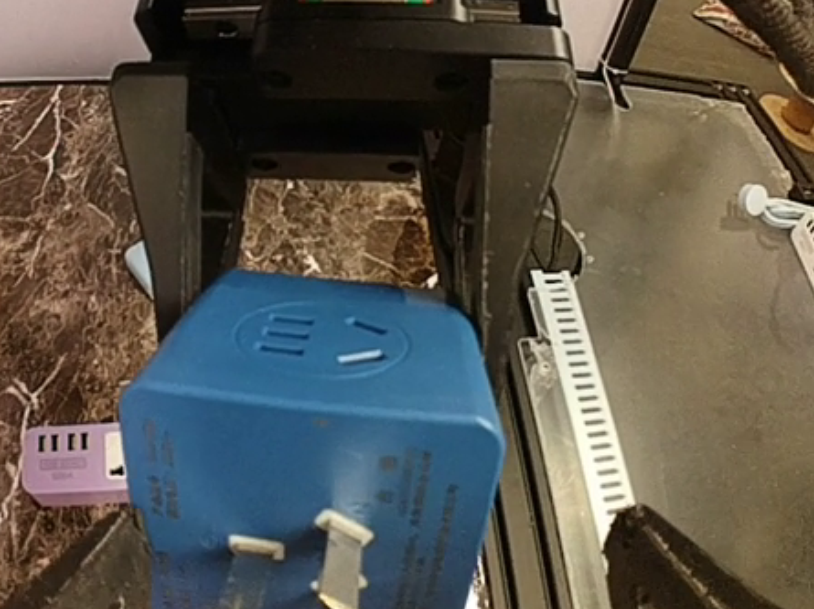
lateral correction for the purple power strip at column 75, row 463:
left
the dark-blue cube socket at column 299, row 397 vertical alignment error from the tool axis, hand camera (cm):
up by 2.6
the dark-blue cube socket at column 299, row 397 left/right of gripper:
left
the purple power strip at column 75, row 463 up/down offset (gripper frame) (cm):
down by 20.9
